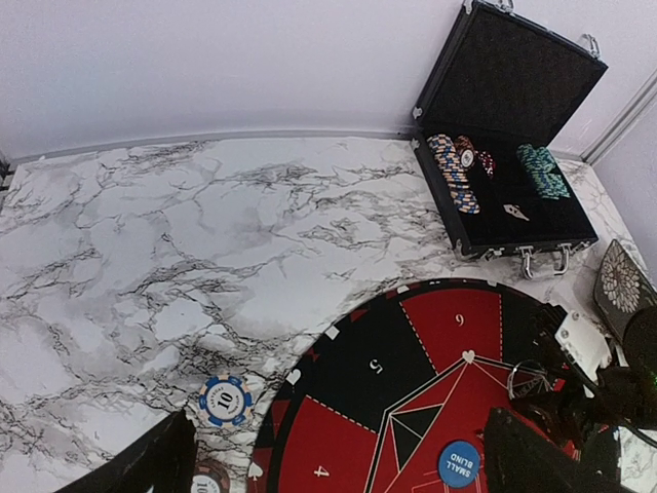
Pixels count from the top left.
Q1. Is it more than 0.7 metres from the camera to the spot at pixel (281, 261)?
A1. No

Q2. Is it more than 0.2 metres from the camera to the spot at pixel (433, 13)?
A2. Yes

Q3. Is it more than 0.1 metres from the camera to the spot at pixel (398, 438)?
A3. Yes

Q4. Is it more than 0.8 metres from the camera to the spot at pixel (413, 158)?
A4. No

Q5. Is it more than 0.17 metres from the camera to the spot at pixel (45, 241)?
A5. Yes

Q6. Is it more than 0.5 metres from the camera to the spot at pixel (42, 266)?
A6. No

